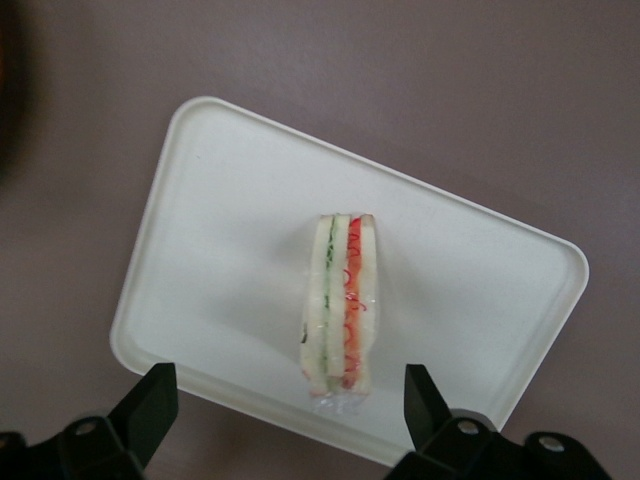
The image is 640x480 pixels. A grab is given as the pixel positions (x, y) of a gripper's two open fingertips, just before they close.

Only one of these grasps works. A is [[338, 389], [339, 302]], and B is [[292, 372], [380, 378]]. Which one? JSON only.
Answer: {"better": "B", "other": "too_narrow"}

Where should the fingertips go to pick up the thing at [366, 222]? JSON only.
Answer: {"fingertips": [[289, 309], [390, 317]]}

